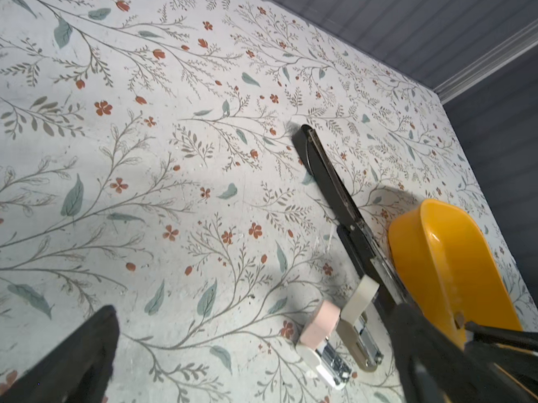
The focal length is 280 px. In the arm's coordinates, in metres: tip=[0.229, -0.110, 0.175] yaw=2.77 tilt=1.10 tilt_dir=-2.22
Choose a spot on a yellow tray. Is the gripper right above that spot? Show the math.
Yellow tray: pixel (432, 256)
Spot straight below the gripper: (149, 338)
Offset right in the picture ≈ 0.313 m
Offset up in the picture ≈ 0.082 m
Picture right, in the arm's axes = (cos(yaw), sin(yaw)) = (cos(2.77), sin(2.77)) = (-0.932, 0.363)
Picture up, in the arm's axes = (-sin(yaw), cos(yaw)) = (-0.363, -0.932)
Move = offset right * picture right + offset up * picture up = 0.313 * (-0.932, 0.363) + 0.082 * (-0.363, -0.932) = (-0.321, 0.037) m
Goal = tip + move = (0.229, -0.110) + (-0.321, 0.037) = (-0.092, -0.073) m
Length of the move = sqrt((-0.321)^2 + 0.037^2) = 0.323 m
Lined up (within 0.02 m)? 0.323 >= 0.02, so no
